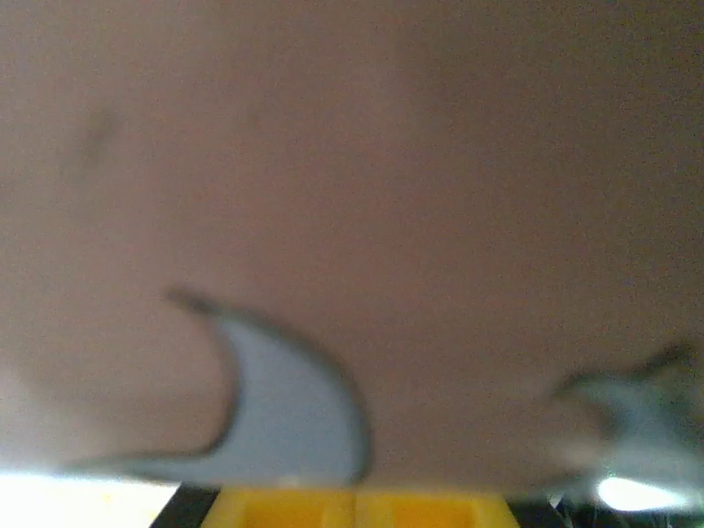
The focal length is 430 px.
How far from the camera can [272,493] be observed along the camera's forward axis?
0.190ft

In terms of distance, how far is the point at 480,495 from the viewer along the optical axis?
0.057 meters

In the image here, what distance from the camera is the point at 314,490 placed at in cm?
5.8

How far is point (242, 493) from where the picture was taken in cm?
5.8

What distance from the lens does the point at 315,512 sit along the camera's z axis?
0.057m
